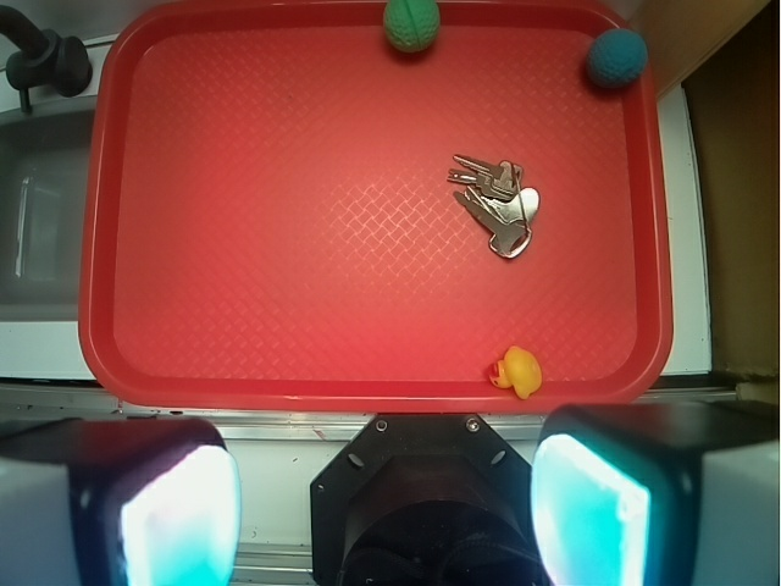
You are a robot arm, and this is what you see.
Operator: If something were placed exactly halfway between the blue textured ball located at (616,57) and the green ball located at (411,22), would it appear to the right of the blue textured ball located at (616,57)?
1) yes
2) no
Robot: 2)
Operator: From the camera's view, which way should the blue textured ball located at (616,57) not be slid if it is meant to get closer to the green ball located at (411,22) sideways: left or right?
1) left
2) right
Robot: 2)
